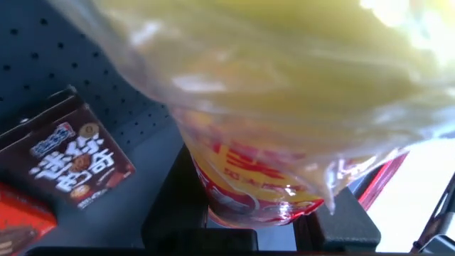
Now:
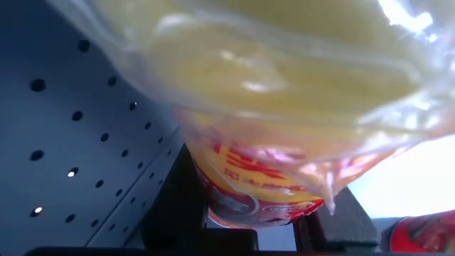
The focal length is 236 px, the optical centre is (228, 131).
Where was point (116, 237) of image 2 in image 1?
[161, 117]
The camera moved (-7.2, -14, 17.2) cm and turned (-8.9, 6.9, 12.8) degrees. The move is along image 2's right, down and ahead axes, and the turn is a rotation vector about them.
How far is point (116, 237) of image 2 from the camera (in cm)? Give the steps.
Same point in image 1: (161, 117)
Lens distortion: small
Without the rotation = (161, 117) rotated by (8.9, -6.9, -12.8) degrees = (122, 98)
Parallax in y = 98 - 237 = -139 px
Pixels from centre = 98 - 131 = -33 px
Depth = (focal length × move down - pixels from centre × move ahead) / parallax = (236 × (-14) - (-33) × 17.2) / (-139) = (-3304 - (-567.6)) / (-139) = -2736.4 / (-139) = 19.7 cm
